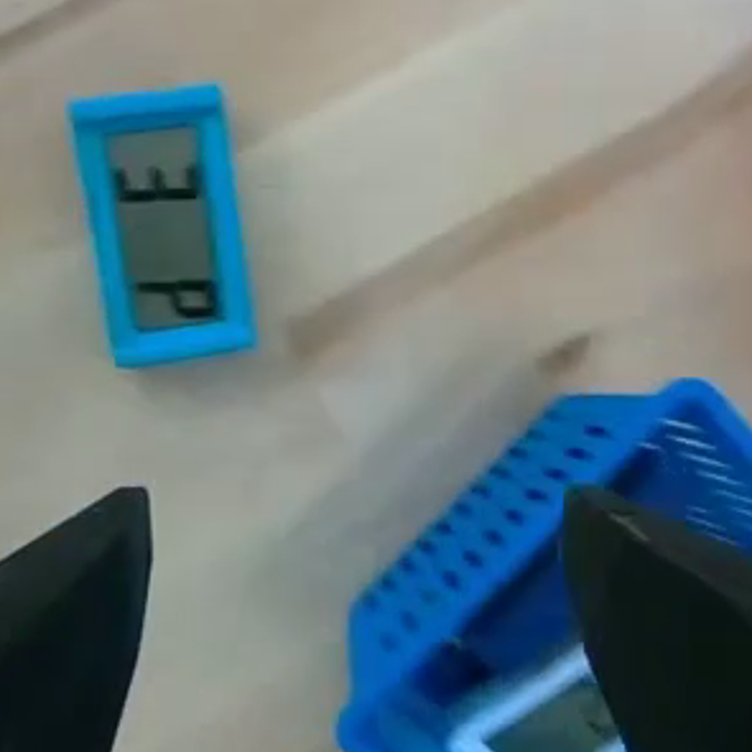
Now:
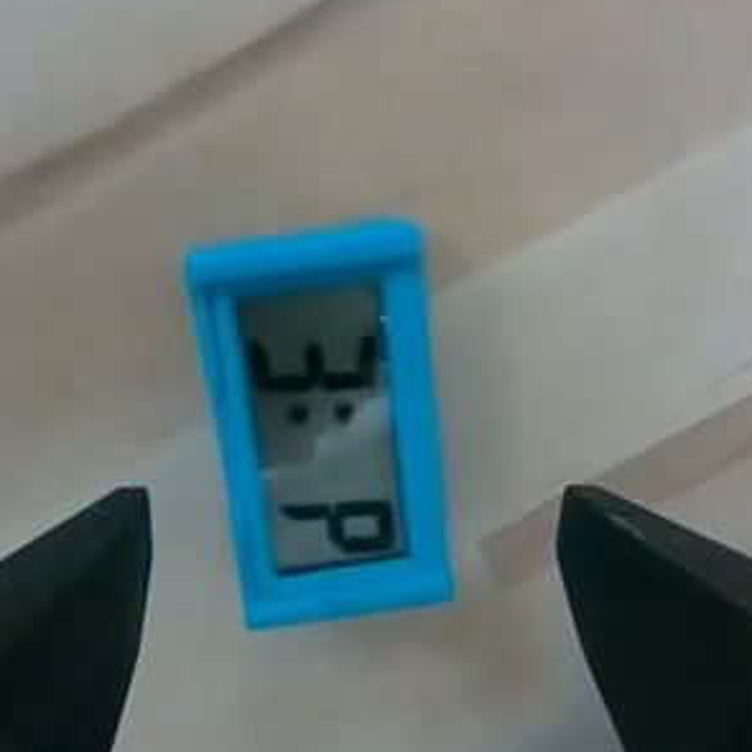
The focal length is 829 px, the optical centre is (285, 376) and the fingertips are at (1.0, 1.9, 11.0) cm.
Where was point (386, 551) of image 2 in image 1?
[211, 316]
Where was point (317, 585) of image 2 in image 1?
[164, 338]
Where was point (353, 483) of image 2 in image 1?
[186, 267]
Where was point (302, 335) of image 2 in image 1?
[148, 161]
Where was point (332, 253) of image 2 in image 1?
[165, 102]
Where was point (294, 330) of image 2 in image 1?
[143, 157]
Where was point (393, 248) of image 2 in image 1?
[204, 100]
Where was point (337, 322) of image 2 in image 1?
[171, 152]
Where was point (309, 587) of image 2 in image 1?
[159, 339]
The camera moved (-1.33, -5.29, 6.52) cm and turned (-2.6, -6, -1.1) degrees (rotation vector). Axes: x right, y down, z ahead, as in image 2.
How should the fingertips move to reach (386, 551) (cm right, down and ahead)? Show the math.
Same point in image 1: (211, 316)
Lens distortion: small
Corrected for the turn = (211, 316) rotated by (2.6, 6, 1.1) degrees = (299, 278)
Parallax in y = 278 - 551 = -273 px
Pixels from centre = 278 - 376 = -98 px
Depth = (focal length * move down - pixels from centre * move ahead) / parallax = (829 * (-5.29) - (-98) * 6.52) / (-273) = (-4385.41 - (-638.96)) / (-273) = -3746.45 / (-273) = 13.7 cm
Right of the camera = (x - centre x) * depth / focal length = (386 - 285) * 13.7 / 829 = 1.7 cm
Down from the camera = (y - centre y) * depth / focal length = (551 - 376) * 13.7 / 829 = 2.9 cm
From the fingertips = (right, down, depth) - fingertips = (1.7, 2.9, 13.7) - (1.0, 1.9, 11.0) = (0.7, 1.0, 2.7) cm
Would closing now pinch that exact spot? no
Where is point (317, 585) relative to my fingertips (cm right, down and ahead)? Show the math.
Same point in image 1: (164, 338)
Lens distortion: small
Corrected for the turn = (164, 338) rotated by (2.6, 6, 1.1) degrees = (253, 299)
Parallax in y = 299 - 585 = -286 px
Pixels from centre = 299 - 376 = -77 px
Depth = (focal length * move down - pixels from centre * move ahead) / parallax = (829 * (-5.29) - (-77) * 6.52) / (-286) = (-4385.41 - (-502.04)) / (-286) = -3883.37 / (-286) = 13.6 cm
Right of the camera = (x - centre x) * depth / focal length = (317 - 285) * 13.6 / 829 = 0.5 cm
Down from the camera = (y - centre y) * depth / focal length = (585 - 376) * 13.6 / 829 = 3.4 cm
From the fingertips = (right, down, depth) - fingertips = (0.5, 3.4, 13.6) - (1.0, 1.9, 11.0) = (-0.5, 1.5, 2.6) cm
Would closing now pinch that exact spot? no
